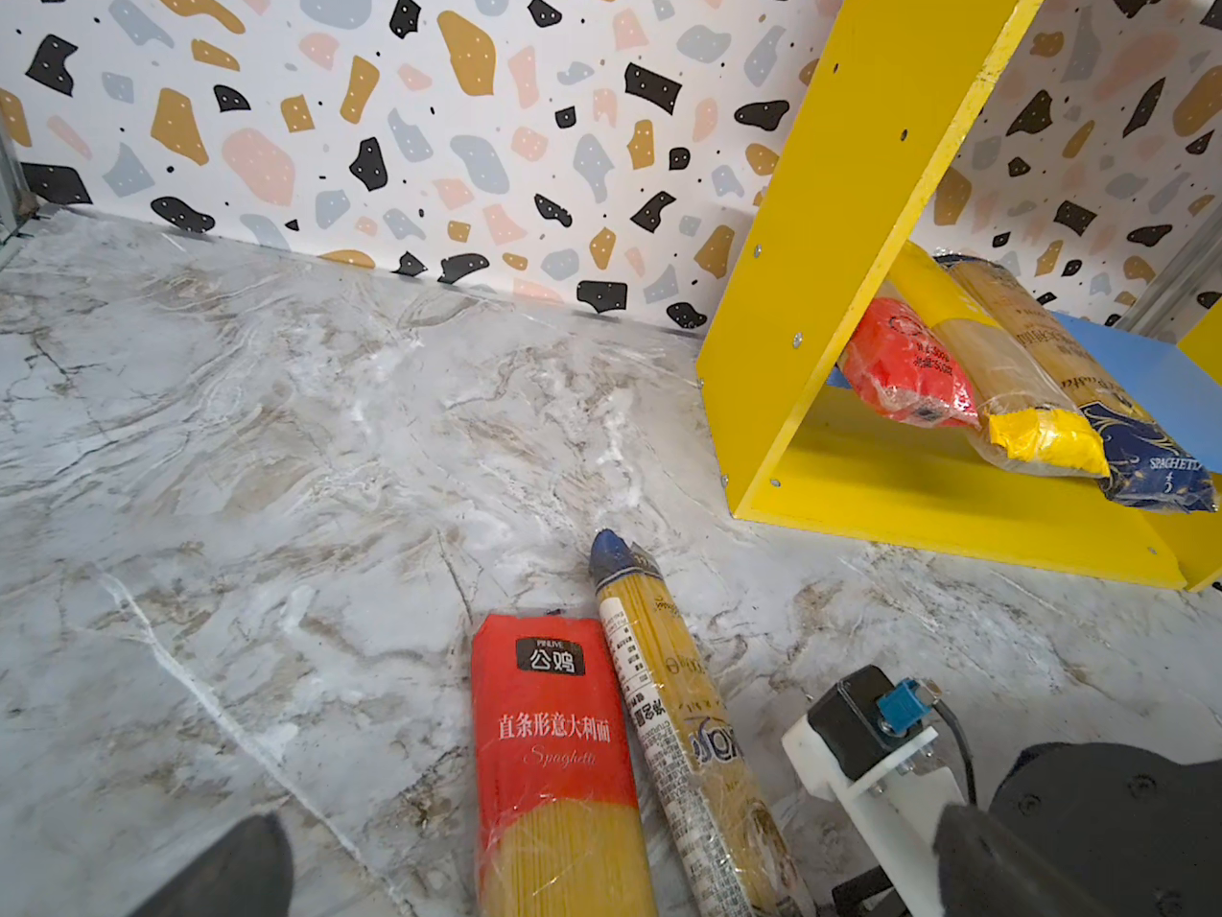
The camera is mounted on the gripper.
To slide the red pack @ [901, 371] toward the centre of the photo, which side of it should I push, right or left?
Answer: Right.
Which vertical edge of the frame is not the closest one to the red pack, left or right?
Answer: Left.
